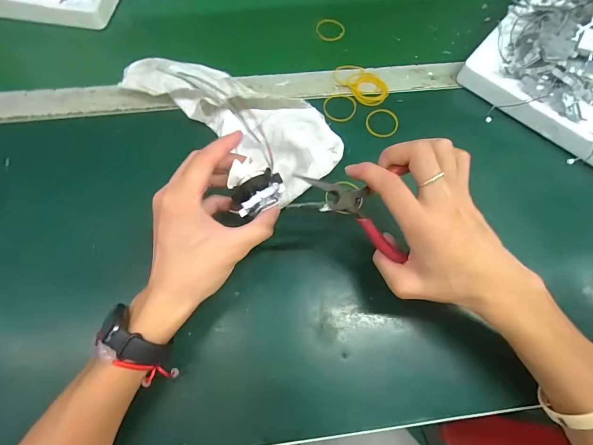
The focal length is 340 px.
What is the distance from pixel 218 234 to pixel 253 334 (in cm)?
19.2

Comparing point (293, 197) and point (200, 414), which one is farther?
point (200, 414)

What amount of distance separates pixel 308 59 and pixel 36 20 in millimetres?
372

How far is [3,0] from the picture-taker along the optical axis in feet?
1.452

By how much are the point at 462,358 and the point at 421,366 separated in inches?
1.76

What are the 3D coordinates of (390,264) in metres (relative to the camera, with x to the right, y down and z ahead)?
(0.075, 0.033, 0.273)

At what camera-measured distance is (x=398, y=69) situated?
43.5cm

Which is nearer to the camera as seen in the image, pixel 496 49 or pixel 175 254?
pixel 175 254

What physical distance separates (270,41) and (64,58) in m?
0.327

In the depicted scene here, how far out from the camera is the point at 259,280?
36.5cm

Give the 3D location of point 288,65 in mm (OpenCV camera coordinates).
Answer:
(-13, -253, 550)

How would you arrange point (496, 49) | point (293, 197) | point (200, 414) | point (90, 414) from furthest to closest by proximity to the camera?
point (496, 49), point (200, 414), point (293, 197), point (90, 414)

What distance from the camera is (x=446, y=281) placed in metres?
0.253

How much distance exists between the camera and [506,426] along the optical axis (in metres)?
0.856

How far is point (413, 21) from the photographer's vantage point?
0.481m

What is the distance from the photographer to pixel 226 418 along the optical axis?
0.388 meters

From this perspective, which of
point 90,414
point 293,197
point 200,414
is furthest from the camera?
point 200,414

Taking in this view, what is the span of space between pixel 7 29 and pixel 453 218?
654 millimetres

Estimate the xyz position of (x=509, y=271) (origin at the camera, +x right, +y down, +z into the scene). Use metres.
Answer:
(0.156, 0.036, 0.250)

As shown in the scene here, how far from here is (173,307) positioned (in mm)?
254

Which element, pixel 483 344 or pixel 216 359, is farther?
pixel 216 359

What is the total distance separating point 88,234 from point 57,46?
0.962 feet

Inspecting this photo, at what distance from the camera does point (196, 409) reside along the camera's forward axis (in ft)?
1.236
